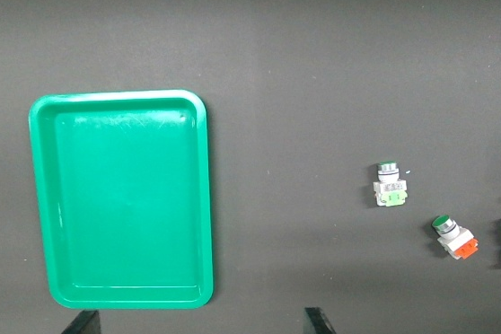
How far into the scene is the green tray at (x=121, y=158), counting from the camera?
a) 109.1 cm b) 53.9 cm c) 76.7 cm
b)
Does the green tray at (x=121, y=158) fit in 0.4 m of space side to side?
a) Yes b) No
a)
